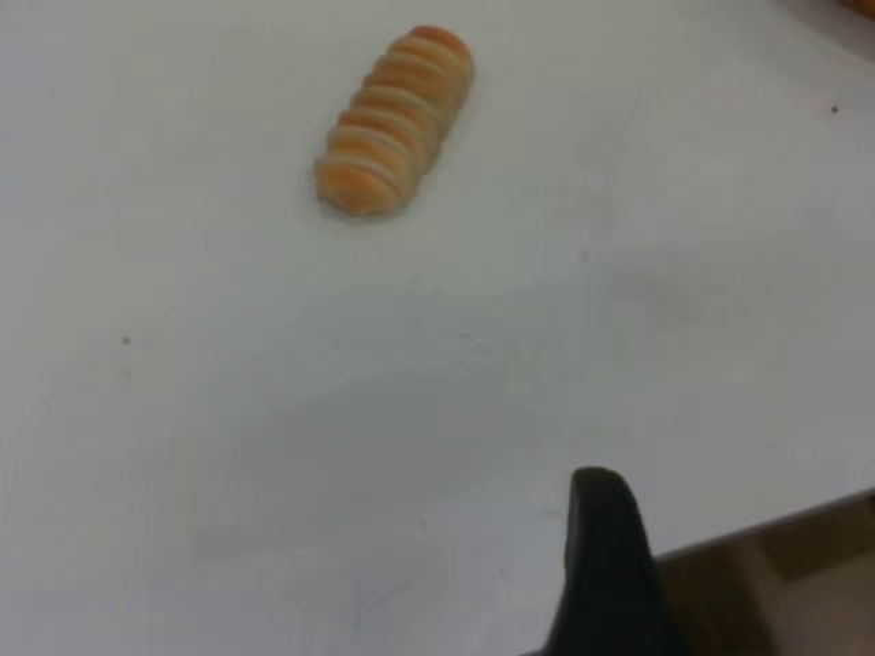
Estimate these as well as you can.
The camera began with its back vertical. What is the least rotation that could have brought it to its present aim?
approximately 61 degrees
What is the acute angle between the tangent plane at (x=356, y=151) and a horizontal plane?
approximately 11 degrees
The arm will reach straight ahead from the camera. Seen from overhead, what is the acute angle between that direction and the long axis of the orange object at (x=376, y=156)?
approximately 26 degrees
